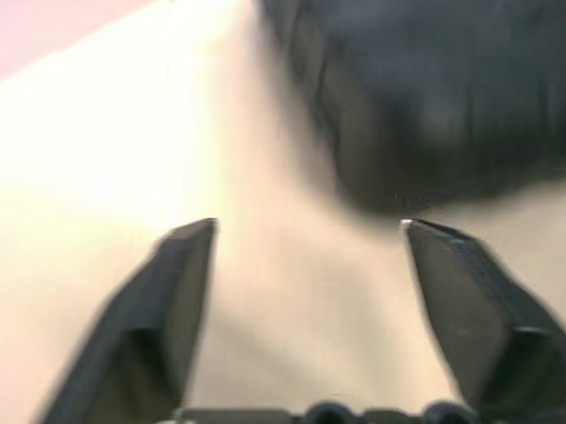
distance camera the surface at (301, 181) 15.9 cm
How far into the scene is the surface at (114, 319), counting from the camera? 6.1 cm
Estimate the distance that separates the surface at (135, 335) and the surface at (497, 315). 6.5 cm
